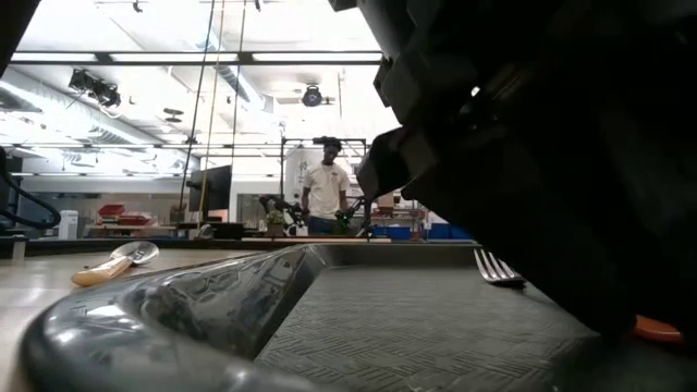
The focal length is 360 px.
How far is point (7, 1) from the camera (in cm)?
29.4
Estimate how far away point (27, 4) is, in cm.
30.2
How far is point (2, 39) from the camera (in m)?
0.314
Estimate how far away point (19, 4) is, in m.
0.300
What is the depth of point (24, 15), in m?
0.307
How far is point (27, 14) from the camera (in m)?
0.308
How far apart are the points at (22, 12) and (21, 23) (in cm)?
1.1
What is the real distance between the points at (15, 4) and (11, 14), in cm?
1.0
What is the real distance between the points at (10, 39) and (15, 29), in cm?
1.2
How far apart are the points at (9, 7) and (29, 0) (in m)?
0.017
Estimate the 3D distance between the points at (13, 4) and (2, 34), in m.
0.031
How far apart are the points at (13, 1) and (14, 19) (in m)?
0.016
